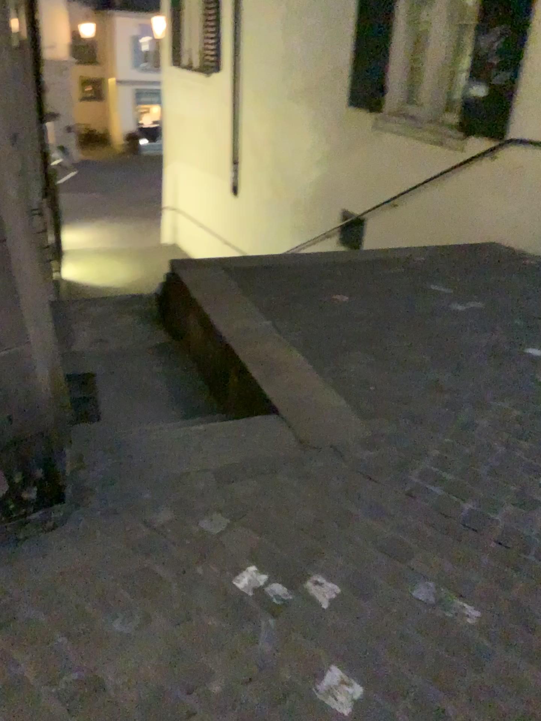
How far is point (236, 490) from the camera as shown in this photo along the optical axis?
2.11m

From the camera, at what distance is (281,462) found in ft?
7.47

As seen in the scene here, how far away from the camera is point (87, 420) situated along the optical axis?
2.78 metres

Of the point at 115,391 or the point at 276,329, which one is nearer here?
the point at 276,329

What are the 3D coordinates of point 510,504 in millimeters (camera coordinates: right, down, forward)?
(836, 527, 2082)

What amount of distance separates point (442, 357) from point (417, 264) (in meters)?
1.73

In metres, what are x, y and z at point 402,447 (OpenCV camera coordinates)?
(0.53, 0.38, 2.38)

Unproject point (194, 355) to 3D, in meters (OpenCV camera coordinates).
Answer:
(-0.51, 0.02, 4.07)

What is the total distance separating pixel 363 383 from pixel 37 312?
1591 mm

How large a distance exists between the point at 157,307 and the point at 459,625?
3.69 m

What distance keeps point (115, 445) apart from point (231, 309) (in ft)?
4.96

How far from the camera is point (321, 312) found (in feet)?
12.0

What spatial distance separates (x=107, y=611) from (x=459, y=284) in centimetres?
342

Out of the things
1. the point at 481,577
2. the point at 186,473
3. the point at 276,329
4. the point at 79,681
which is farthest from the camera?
the point at 276,329

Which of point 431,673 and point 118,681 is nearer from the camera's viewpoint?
point 118,681

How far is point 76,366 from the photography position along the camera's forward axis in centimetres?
390

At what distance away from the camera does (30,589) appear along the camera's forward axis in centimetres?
160

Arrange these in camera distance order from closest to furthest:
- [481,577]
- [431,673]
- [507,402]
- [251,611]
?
[431,673], [251,611], [481,577], [507,402]

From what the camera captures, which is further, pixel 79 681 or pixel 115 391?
pixel 115 391

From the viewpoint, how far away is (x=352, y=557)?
1816mm

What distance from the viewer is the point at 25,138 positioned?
206 cm

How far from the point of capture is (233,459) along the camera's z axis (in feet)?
7.51

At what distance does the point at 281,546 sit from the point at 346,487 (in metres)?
0.39
